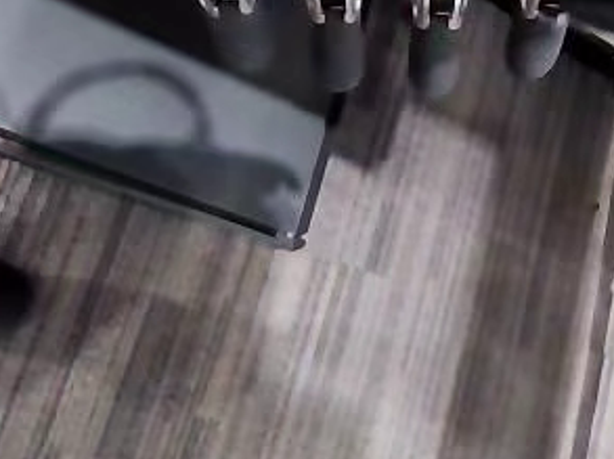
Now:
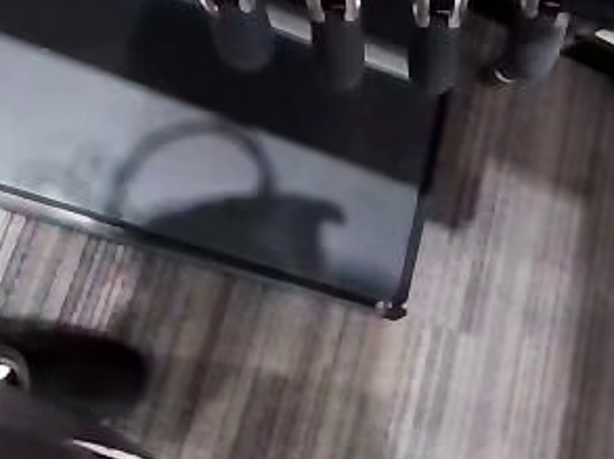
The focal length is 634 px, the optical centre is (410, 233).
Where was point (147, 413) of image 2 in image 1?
[31, 336]
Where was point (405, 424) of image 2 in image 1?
[305, 356]
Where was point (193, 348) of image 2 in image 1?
[85, 272]
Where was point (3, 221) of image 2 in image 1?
out of view
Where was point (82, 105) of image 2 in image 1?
out of view
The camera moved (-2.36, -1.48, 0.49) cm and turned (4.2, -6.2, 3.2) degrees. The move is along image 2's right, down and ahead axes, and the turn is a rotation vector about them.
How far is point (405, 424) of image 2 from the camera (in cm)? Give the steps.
Same point in image 1: (305, 356)
Lens distortion: small
With the camera's turn undone = (305, 356) rotated by (-4.2, 6.2, -3.2) degrees = (382, 407)
Shift in x = 382 − 405 = -23 px
Pixels from centre = 382 − 410 = -28 px
Depth = (focal length × move right − pixels from centre × move ahead) / shift = (634 × (-2.36) − (-28) × 0.49) / (-23) = (-1496.24 − (-13.72)) / (-23) = -1482.52 / (-23) = 64.5 cm
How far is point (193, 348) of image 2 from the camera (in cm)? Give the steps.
Same point in image 1: (85, 272)
Lens distortion: small
With the camera's turn undone = (85, 272) rotated by (-4.2, 6.2, -3.2) degrees = (169, 332)
Shift in x = 169 − 193 = -24 px
Pixels from centre = 169 − 410 = -241 px
Depth = (focal length × move right − pixels from centre × move ahead) / shift = (634 × (-2.36) − (-241) × 0.49) / (-24) = (-1496.24 − (-118.09)) / (-24) = -1378.15 / (-24) = 57.4 cm
